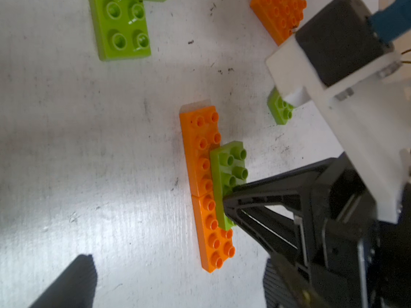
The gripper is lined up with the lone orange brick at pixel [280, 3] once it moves 10.4 cm right and 8.0 cm up.
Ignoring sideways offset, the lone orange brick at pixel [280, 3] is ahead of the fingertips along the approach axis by 21.9 cm.
